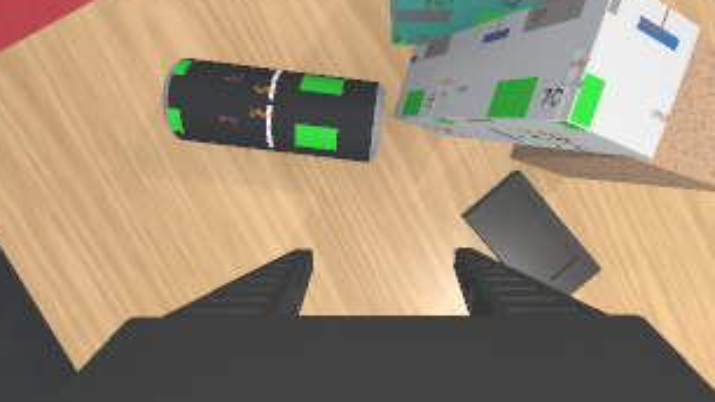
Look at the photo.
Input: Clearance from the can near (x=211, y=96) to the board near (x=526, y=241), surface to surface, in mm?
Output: 76
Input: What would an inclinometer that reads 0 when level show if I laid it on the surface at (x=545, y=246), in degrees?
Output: 1
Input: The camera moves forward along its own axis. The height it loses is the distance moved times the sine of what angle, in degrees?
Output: 84
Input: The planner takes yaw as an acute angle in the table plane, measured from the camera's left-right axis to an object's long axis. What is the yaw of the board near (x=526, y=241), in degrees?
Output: 49
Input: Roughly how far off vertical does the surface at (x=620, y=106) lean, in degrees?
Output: 71
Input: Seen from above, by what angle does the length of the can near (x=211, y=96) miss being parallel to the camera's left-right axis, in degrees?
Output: 7
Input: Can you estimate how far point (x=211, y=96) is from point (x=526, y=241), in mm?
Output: 233
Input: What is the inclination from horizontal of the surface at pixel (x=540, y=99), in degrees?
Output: 71
